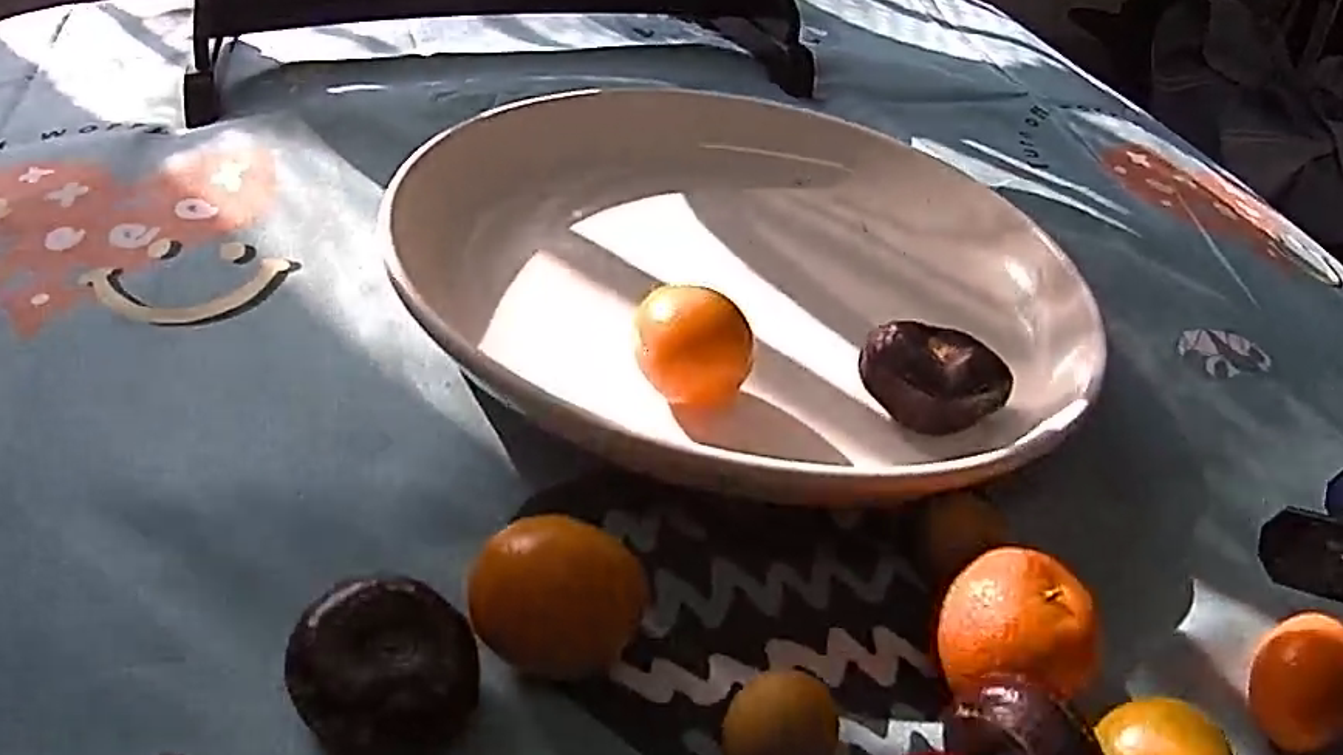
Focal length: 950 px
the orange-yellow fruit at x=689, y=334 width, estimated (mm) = 34
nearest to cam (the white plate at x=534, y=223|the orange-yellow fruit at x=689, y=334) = orange-yellow fruit
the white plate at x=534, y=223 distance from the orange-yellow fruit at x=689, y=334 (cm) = 11.7
